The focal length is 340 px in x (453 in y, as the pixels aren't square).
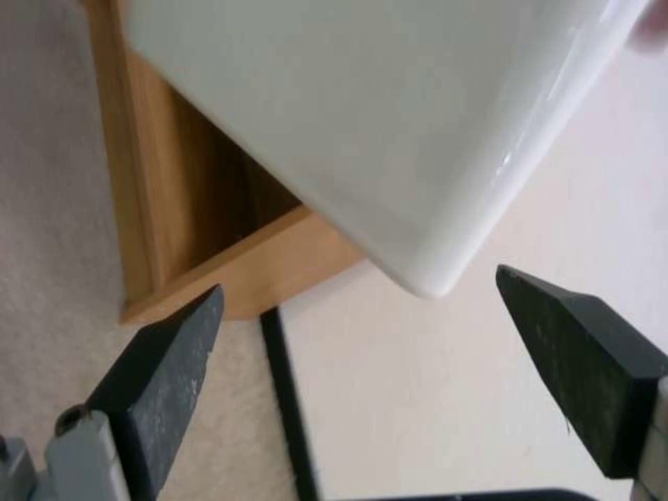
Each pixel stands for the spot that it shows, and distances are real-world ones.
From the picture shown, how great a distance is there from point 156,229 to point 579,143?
2.302 feet

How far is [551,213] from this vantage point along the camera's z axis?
0.605m

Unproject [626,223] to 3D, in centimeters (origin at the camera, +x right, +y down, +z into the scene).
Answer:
(49.2, -3.4, 56.6)

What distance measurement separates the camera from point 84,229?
16.77 inches

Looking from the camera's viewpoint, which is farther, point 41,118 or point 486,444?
point 486,444

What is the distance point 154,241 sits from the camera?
0.451 meters

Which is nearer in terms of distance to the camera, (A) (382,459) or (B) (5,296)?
(B) (5,296)

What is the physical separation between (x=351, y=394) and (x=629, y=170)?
0.586 m

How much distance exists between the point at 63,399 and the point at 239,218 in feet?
1.240

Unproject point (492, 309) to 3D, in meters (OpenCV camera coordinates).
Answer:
(0.292, 0.082, 0.626)

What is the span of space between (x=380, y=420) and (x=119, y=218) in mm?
534

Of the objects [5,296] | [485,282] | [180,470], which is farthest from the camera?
[485,282]

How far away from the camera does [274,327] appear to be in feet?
2.521

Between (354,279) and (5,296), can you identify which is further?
(354,279)

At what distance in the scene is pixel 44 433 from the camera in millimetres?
327

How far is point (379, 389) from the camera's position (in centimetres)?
68.5

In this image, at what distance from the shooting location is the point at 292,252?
1.707 ft

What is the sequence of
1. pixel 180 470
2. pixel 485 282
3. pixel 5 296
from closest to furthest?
1. pixel 5 296
2. pixel 180 470
3. pixel 485 282

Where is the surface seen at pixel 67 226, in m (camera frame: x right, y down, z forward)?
(-0.327, -0.022, 0.407)

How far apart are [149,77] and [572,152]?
712 millimetres

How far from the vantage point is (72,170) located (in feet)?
1.415

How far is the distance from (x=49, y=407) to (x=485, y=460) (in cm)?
65.0

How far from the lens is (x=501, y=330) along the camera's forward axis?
61.9cm
